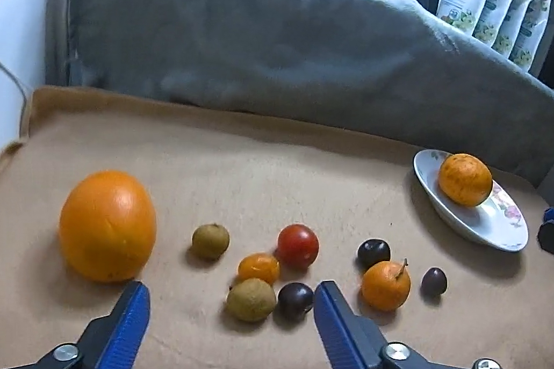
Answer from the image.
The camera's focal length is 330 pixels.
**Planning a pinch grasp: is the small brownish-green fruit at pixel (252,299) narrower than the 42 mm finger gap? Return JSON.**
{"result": true}

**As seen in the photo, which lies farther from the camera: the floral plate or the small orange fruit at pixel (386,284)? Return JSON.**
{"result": "floral plate"}

